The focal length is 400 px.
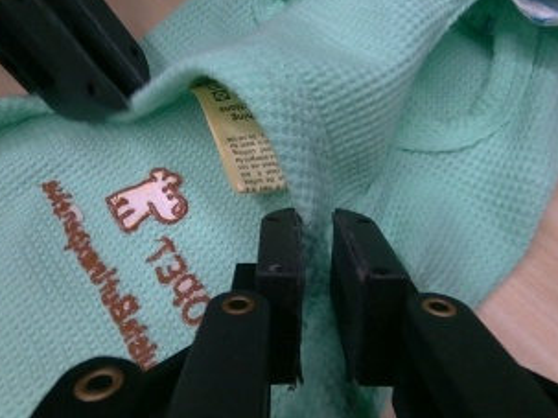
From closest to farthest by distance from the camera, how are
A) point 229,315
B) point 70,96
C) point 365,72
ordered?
point 229,315, point 365,72, point 70,96

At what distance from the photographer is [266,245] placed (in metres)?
0.078

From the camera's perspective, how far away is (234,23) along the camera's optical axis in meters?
0.152

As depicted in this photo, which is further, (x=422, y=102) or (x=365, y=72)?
(x=422, y=102)

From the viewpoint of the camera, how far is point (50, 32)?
0.354ft

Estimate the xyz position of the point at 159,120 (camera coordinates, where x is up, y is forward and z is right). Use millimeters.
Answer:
(28, 125, -38)

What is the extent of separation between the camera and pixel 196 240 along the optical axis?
0.347 feet

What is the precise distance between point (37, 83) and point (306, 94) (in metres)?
0.085

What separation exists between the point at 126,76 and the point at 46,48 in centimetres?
2.3

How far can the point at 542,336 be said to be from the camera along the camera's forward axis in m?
0.110

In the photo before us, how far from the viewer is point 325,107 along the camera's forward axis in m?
0.085

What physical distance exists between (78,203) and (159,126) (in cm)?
3.3

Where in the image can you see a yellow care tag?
(240, 140)

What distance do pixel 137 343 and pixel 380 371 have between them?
5.6 centimetres

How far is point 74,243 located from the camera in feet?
0.342

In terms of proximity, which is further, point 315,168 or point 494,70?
point 494,70

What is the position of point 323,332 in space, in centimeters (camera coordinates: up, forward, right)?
(-2.6, 8.5, 0.9)

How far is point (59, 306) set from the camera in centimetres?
9.6
